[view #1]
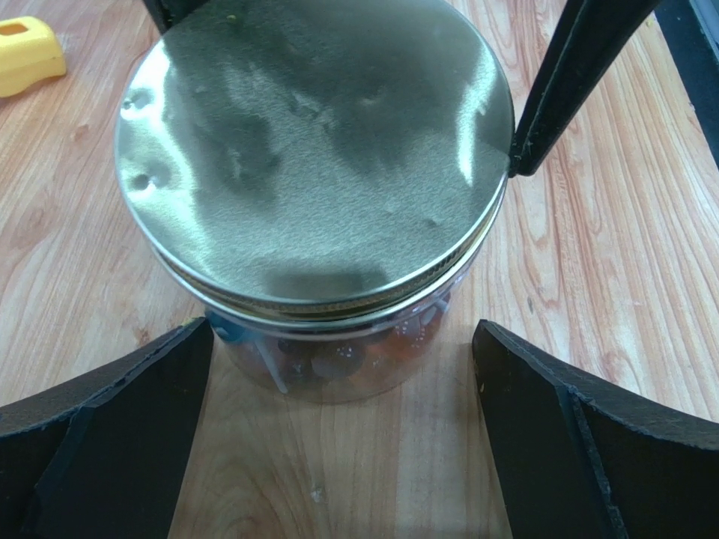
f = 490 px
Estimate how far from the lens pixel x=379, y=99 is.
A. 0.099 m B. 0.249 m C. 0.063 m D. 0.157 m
A

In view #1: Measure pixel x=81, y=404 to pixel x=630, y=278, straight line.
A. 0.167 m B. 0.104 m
A

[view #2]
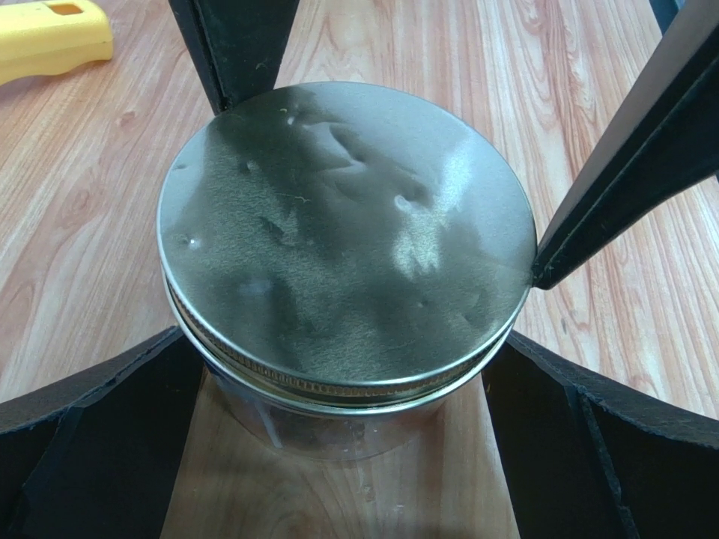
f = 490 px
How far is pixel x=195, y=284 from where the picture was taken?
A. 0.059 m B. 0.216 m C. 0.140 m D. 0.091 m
D

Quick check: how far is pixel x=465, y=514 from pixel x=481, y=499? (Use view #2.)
0.006 m

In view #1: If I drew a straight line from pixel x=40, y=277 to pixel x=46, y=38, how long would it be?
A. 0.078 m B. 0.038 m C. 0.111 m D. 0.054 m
C

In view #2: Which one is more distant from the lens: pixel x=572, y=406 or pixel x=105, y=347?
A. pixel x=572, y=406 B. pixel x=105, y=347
B

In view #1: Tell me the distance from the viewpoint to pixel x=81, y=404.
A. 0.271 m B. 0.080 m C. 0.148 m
B

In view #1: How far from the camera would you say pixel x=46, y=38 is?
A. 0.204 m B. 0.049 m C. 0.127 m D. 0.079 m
A

